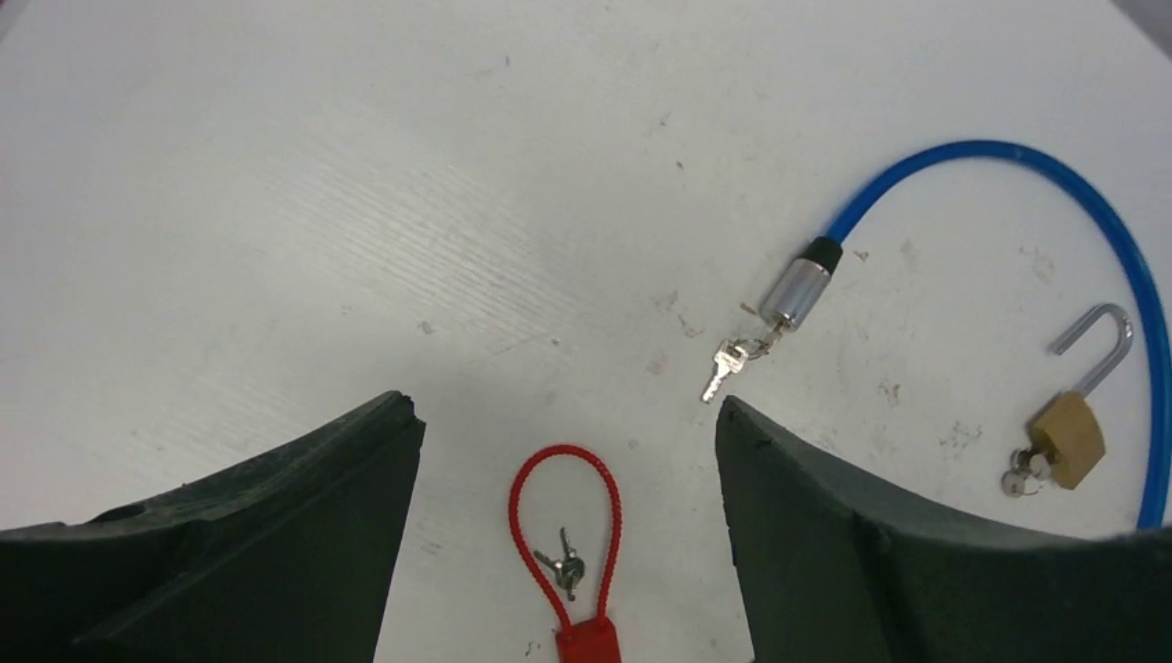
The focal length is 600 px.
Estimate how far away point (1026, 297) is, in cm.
43.2
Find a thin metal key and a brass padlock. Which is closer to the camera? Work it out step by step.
Thin metal key: pixel (730, 358), depth ≈ 36.8 cm
Brass padlock: pixel (1067, 448), depth ≈ 42.2 cm
Compare the depths: 36.8 < 42.2
Closer: thin metal key
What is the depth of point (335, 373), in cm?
31.1
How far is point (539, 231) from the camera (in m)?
0.337
